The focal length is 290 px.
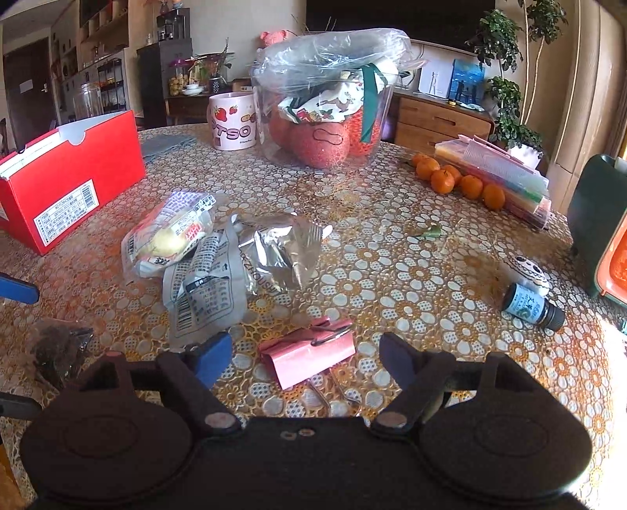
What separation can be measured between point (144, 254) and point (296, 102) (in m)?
0.290

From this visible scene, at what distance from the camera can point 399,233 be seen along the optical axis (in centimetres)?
27.6

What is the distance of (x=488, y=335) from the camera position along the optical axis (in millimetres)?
184

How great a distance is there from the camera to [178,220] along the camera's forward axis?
0.607ft

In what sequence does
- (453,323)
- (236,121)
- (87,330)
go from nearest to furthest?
(87,330) → (453,323) → (236,121)

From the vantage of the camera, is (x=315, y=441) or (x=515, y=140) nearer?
(x=315, y=441)

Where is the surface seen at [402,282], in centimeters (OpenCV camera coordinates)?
(7.5, 1.1, 22.5)

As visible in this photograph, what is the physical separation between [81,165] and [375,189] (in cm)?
36.8

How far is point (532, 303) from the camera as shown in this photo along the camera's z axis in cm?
17.9

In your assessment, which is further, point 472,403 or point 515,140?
point 515,140

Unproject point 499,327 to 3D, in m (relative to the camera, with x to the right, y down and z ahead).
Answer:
(0.149, 0.046, 0.189)

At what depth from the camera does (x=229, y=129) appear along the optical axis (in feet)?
1.373

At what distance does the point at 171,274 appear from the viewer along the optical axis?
18.6 centimetres

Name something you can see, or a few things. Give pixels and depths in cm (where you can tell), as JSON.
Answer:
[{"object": "dark packet", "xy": [59, 349]}, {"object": "pink binder clip", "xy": [310, 353], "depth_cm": 15.1}, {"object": "small bottle", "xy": [533, 308], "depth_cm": 17.8}]

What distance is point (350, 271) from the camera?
0.233 m

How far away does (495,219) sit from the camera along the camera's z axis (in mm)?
316

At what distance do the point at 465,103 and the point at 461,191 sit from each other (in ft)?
4.579

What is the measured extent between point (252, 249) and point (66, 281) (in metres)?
0.197
